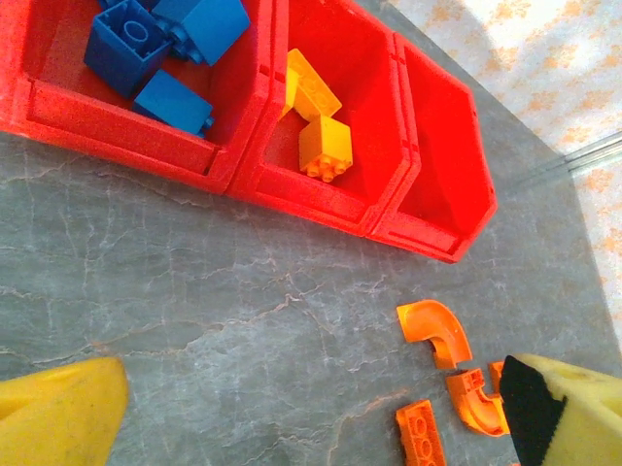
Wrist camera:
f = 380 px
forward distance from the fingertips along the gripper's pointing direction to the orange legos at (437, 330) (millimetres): 201
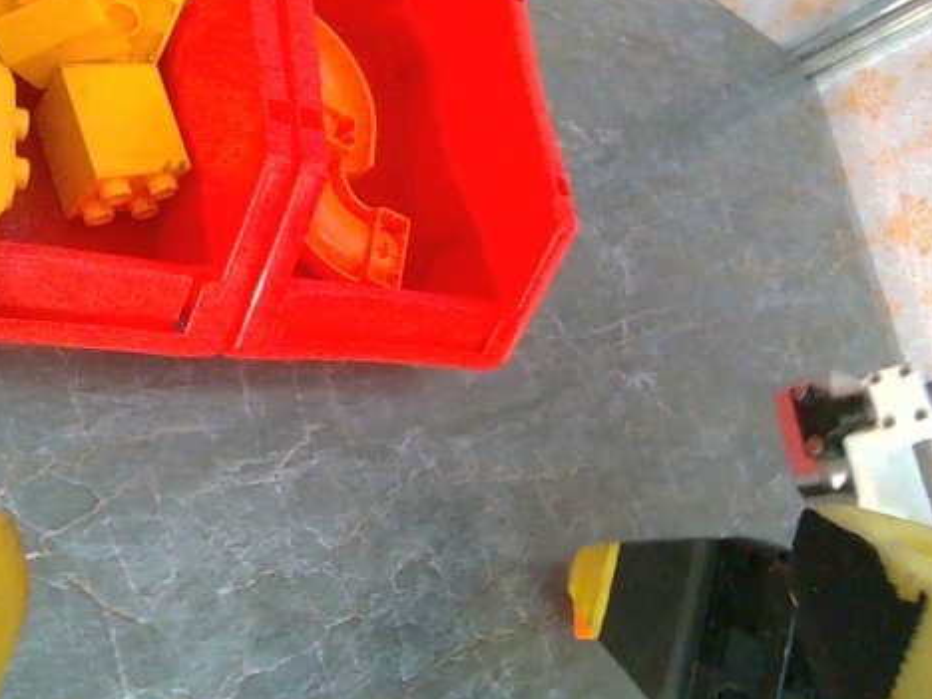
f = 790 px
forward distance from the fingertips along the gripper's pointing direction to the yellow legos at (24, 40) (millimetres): 156
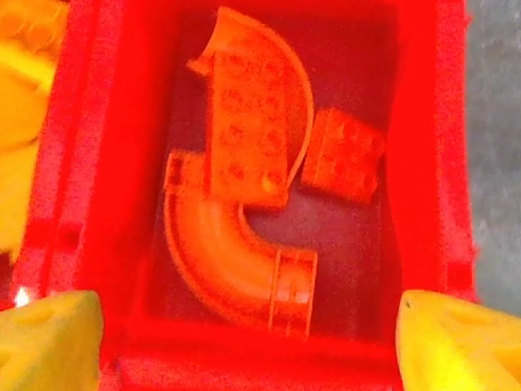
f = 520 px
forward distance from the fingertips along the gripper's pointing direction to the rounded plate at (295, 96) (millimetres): 133
